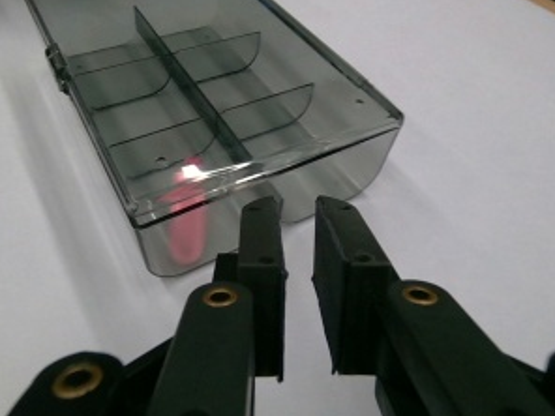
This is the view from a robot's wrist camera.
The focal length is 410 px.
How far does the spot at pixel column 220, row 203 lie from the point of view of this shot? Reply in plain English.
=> It's roughly 5.9 inches from the lens.
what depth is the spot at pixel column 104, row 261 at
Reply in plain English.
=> 6.9 inches, roughly.
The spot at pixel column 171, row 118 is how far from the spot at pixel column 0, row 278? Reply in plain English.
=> Close to 4.7 inches.
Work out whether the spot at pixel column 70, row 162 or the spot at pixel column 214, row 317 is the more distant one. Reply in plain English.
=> The spot at pixel column 70, row 162 is deeper.
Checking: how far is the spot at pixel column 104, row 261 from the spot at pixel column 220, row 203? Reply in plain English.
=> That's roughly 2.6 inches.
